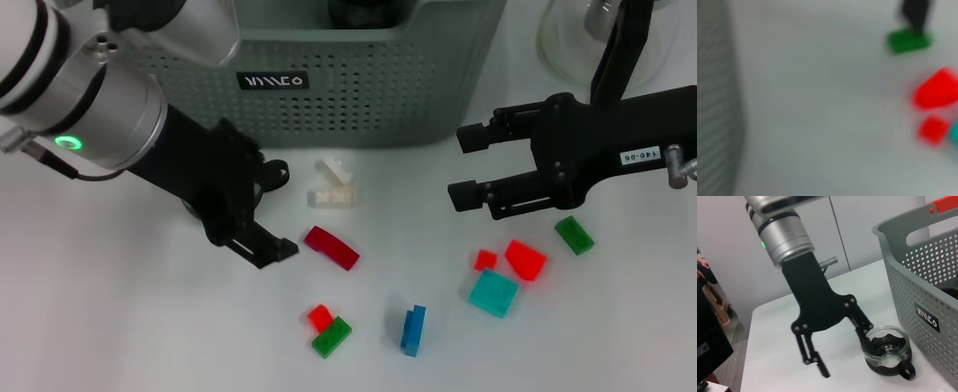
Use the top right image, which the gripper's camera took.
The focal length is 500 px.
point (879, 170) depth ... 322 millimeters
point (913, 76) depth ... 371 millimeters
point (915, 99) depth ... 351 millimeters
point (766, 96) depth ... 354 millimeters
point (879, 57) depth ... 381 millimeters
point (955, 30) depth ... 402 millimeters
